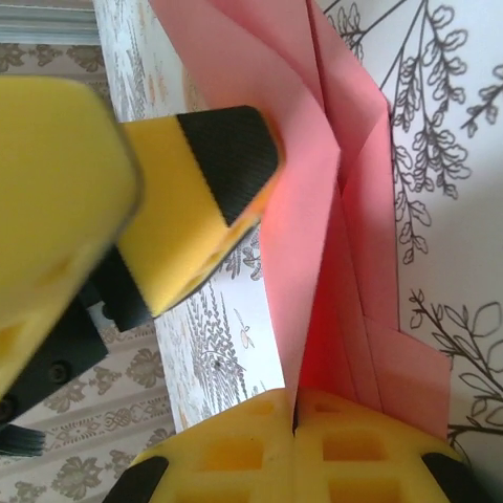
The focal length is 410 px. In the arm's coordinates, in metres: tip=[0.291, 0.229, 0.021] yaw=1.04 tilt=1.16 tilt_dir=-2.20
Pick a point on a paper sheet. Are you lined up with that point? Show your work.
Paper sheet: at (312, 210)
Where the gripper would land, going straight down: (338, 392)
Gap right in the picture ≈ 0.000 m
Gap up in the picture ≈ 0.045 m
Picture right, in the arm's axes = (cos(yaw), sin(yaw)) = (cos(1.04), sin(1.04)) = (0.506, 0.862)
Picture up, in the arm's axes = (-sin(yaw), cos(yaw)) = (-0.862, 0.506)
Move = gap right × picture right + gap up × picture up = 0.000 × (0.506, 0.862) + 0.045 × (-0.862, 0.506) = (-0.039, 0.023) m
New position = tip + move = (0.291, 0.229) + (-0.039, 0.023) = (0.252, 0.252) m
Distance to move = √((-0.039)² + 0.023²) = 0.045 m
Lined up (within 0.02 m)? 0.045 ≥ 0.02, so no
